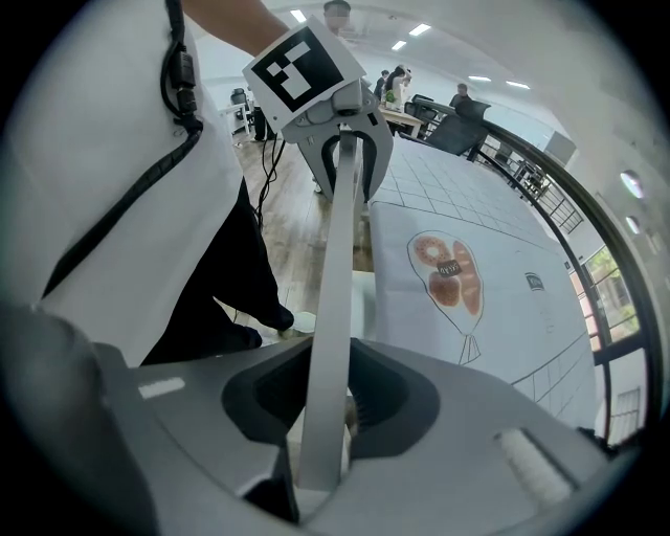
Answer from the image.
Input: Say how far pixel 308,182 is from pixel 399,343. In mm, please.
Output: About 1798 millimeters
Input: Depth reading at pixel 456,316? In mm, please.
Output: About 169 millimeters
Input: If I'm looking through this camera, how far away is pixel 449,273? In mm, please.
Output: About 204 millimeters
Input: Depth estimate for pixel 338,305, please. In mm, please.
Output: About 91 millimeters
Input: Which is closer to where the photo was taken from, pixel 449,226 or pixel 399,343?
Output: Pixel 399,343
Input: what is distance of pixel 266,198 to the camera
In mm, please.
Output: About 1446 millimeters
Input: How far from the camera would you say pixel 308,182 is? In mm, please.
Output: About 1620 millimeters
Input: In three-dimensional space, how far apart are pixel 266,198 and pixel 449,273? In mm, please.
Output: About 1649 millimeters
